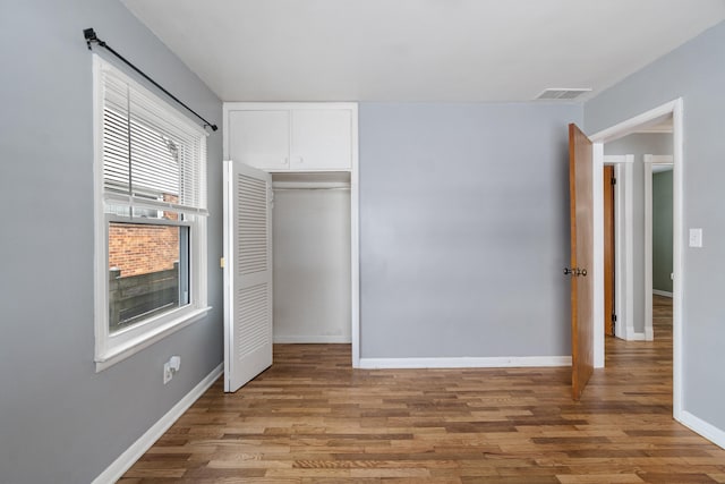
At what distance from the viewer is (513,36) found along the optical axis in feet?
7.75

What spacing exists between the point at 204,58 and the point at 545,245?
3.25m

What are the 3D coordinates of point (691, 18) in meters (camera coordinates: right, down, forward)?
(1.90, -1.29, 2.15)

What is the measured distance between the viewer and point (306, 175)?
12.8 ft

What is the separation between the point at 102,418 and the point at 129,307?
0.59 metres

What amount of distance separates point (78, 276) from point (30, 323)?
0.97 feet

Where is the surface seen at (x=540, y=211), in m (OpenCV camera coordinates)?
(1.67, -0.29, 3.50)

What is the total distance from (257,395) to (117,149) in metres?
1.99

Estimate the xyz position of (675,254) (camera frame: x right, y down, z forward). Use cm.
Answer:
(209, 8, 249)

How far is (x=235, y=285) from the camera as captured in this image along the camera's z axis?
300 cm

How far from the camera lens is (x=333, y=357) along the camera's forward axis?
3832mm

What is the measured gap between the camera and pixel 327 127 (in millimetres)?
3477

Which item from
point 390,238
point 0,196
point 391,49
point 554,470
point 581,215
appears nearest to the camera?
point 0,196

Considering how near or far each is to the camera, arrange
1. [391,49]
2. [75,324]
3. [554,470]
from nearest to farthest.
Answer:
[75,324], [554,470], [391,49]

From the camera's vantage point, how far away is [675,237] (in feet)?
8.13

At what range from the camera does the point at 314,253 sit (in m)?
4.42

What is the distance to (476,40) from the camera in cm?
240

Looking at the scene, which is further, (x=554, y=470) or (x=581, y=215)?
(x=581, y=215)

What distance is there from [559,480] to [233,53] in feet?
10.5

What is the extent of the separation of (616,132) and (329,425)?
3.21 m

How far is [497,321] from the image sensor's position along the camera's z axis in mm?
3520

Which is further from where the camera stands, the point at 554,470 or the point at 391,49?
the point at 391,49

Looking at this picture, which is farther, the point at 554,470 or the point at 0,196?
the point at 554,470
